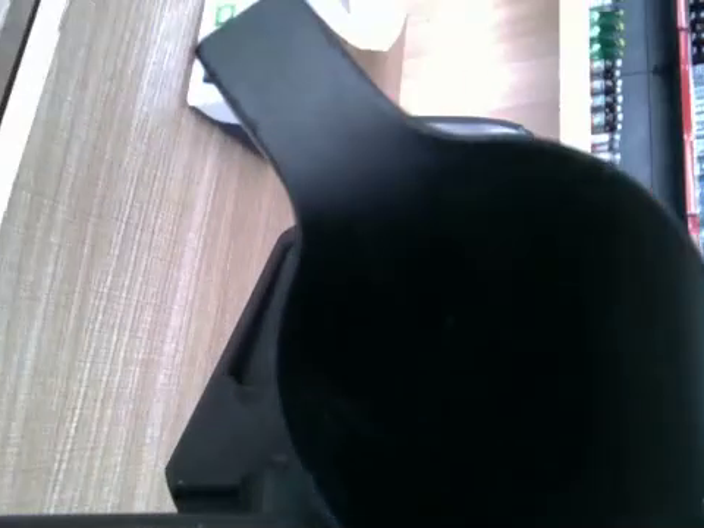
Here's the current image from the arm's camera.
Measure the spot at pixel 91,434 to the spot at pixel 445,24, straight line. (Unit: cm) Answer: Close to 72.7 centimetres.
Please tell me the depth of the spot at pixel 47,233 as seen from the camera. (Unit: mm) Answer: It's 256 millimetres away.
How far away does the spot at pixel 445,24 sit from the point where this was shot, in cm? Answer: Estimated at 74.6 centimetres.
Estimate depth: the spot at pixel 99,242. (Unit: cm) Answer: The spot at pixel 99,242 sits about 28.4 centimetres away.
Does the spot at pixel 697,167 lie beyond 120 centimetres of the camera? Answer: no
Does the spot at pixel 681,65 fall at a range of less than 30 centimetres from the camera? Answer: no
